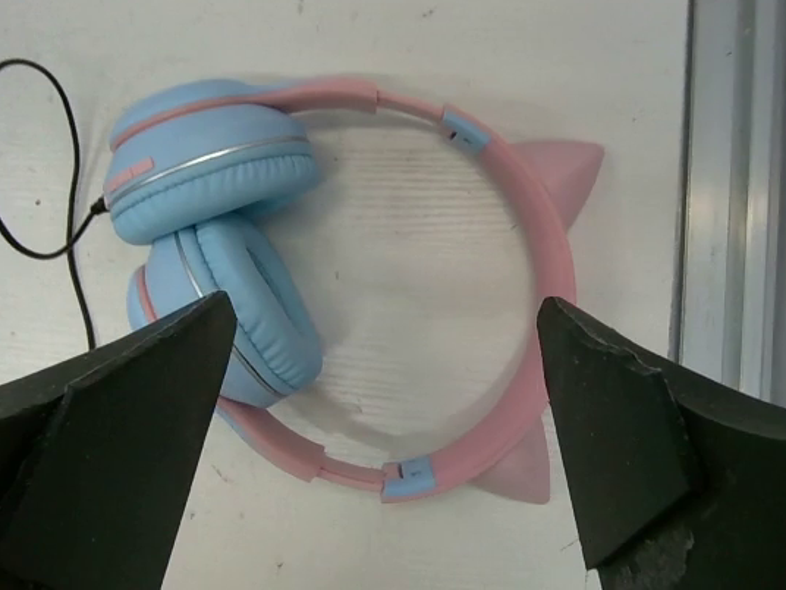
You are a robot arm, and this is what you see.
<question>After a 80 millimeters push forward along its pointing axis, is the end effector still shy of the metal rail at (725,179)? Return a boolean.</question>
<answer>True</answer>
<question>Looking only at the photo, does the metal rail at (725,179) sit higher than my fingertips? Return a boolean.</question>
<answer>True.</answer>
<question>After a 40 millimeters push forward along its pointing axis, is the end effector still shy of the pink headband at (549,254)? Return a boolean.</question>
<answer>True</answer>
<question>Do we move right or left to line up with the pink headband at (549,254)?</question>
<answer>Right.</answer>
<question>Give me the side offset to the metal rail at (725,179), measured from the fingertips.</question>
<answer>Right by 16.0 centimeters.</answer>
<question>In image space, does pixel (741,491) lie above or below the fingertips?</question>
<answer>Below.</answer>
